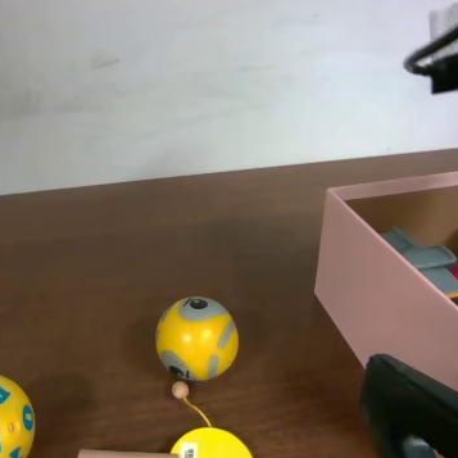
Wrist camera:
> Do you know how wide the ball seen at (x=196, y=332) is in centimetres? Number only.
5.4
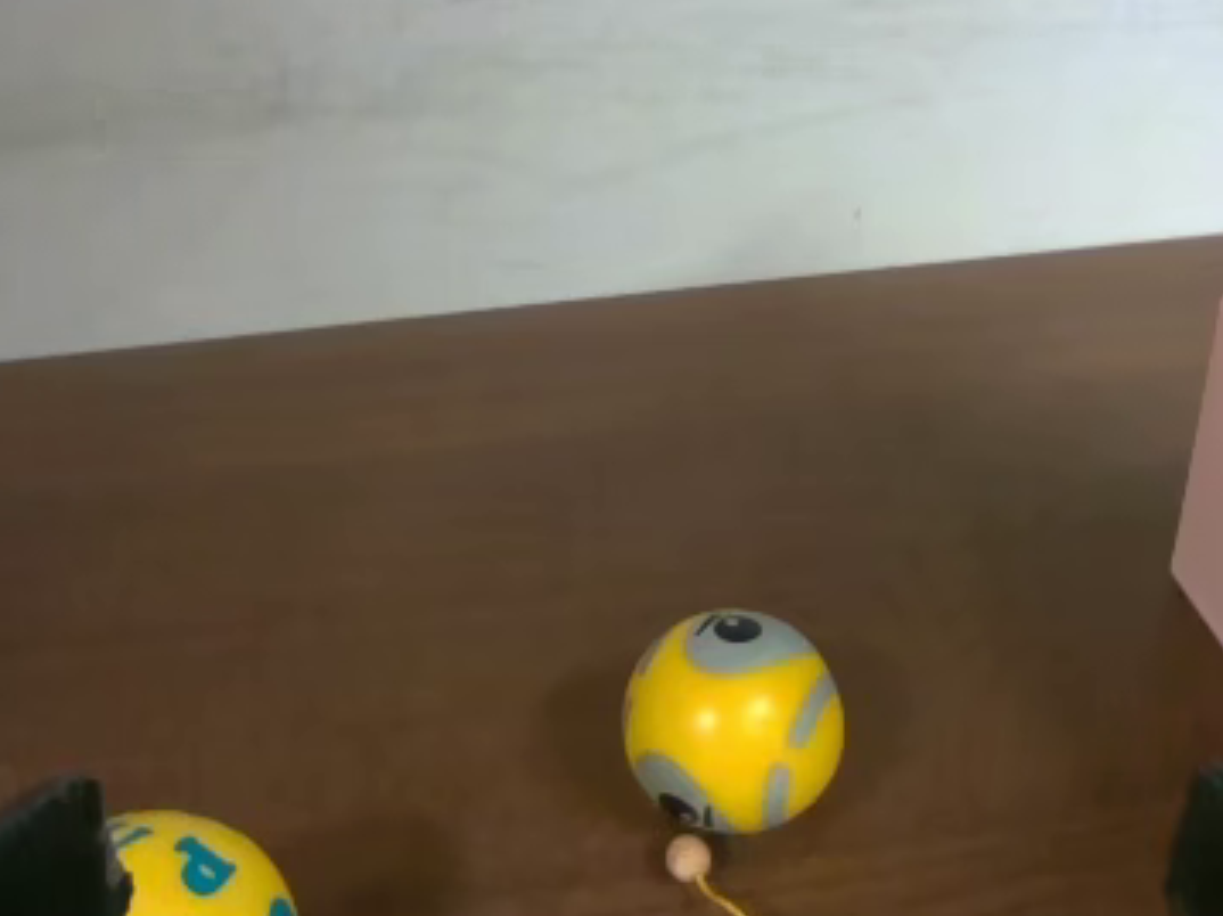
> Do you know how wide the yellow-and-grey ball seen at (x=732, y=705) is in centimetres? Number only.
5.4
